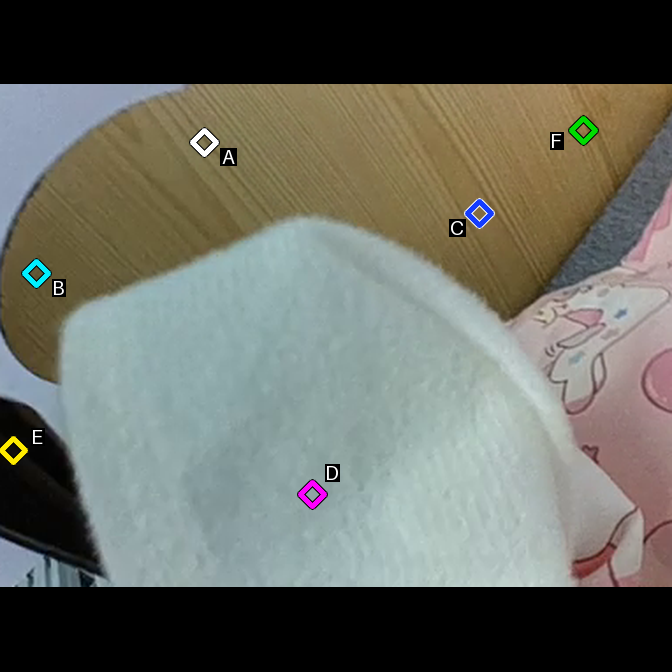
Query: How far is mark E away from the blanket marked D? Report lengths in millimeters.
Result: 77 millimetres
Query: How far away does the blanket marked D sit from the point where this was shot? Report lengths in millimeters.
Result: 57 millimetres
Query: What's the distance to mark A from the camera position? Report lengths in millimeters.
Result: 188 millimetres
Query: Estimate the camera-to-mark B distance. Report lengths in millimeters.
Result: 170 millimetres
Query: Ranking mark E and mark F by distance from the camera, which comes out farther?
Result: mark F
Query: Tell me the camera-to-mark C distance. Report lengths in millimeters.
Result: 252 millimetres
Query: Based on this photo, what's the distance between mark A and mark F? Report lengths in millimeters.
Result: 192 millimetres
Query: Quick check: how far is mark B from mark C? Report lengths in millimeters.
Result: 177 millimetres
